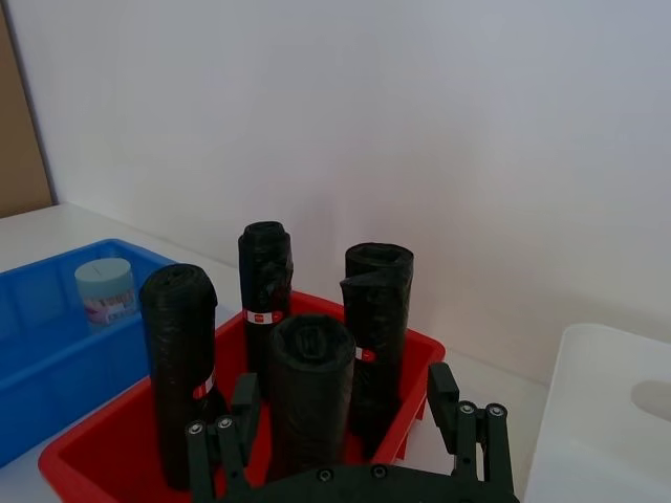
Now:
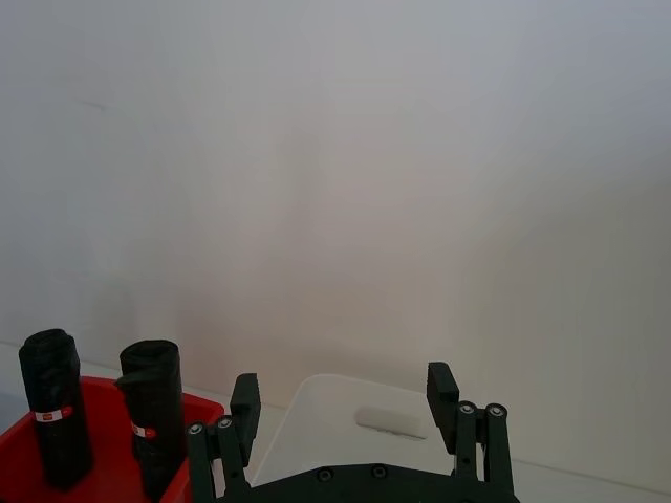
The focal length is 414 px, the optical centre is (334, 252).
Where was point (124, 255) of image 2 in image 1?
[332, 166]
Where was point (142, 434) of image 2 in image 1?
[358, 355]
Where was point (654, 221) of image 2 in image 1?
out of view
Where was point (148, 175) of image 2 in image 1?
[372, 65]
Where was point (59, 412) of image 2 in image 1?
[270, 315]
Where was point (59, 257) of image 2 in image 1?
[266, 169]
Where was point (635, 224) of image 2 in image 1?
out of view
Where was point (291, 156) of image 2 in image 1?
[578, 15]
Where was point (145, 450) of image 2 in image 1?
[359, 375]
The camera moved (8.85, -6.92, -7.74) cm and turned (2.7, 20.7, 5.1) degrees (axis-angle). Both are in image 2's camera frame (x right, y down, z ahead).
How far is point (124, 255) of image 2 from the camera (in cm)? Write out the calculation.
In image 1: (332, 166)
Lens distortion: small
Corrected for the turn = (332, 166) rotated by (-2.7, -20.7, -5.1) degrees = (169, 188)
Shift in y = 188 − 255 = -67 px
Pixels from centre = 188 − 252 = -64 px
Depth = (focal length × move down − pixels from centre × move ahead) / shift = (414 × (-6.92) − (-64) × (-7.74)) / (-67) = (-2864.88 − 495.36) / (-67) = -3360.24 / (-67) = 50.2 cm
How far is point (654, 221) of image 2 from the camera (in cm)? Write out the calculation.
In image 1: out of view, so can't triangulate
Depth by eye ≈ 37.9 cm
